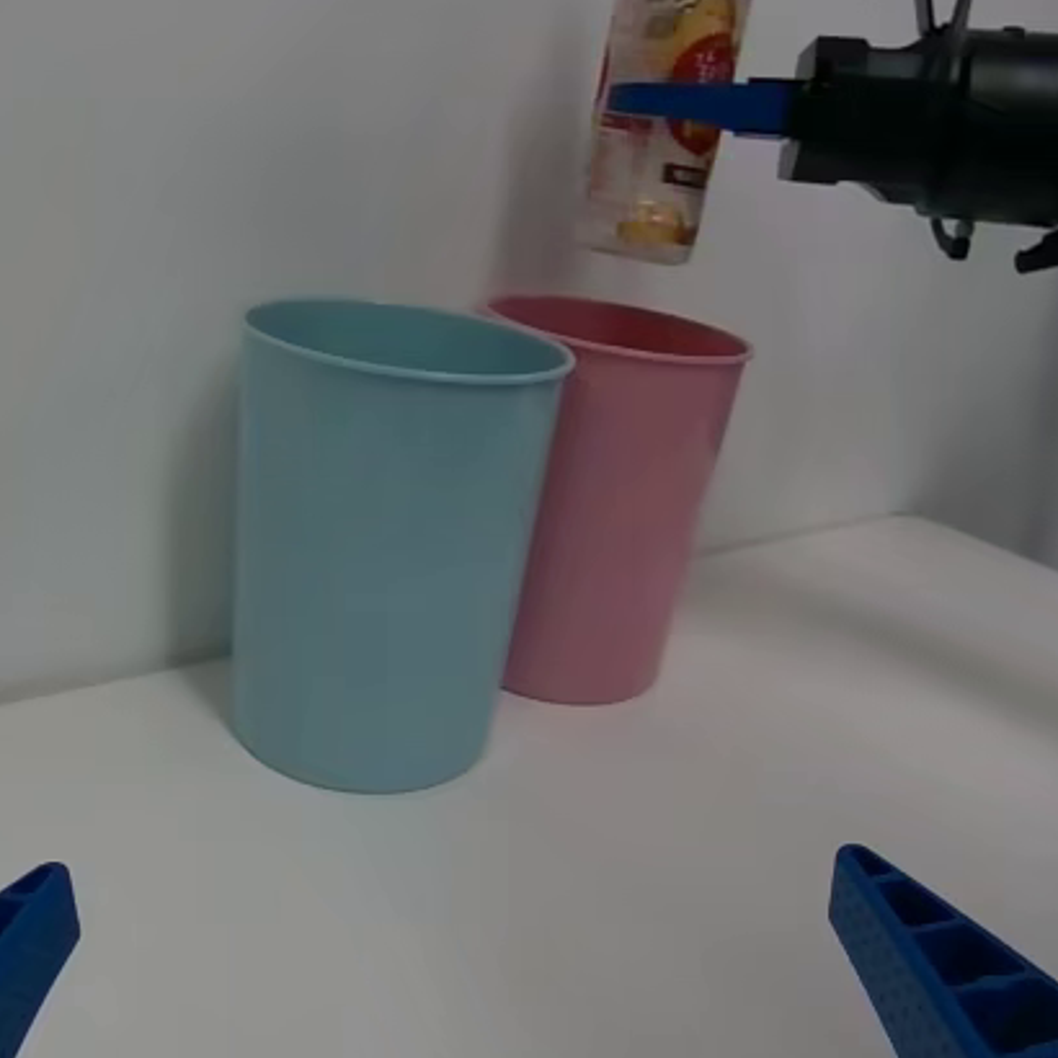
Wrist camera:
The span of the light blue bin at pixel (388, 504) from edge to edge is 13.3 cm.
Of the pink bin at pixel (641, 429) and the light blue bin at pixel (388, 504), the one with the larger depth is the pink bin.
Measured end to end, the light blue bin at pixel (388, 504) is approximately 25.5 cm.
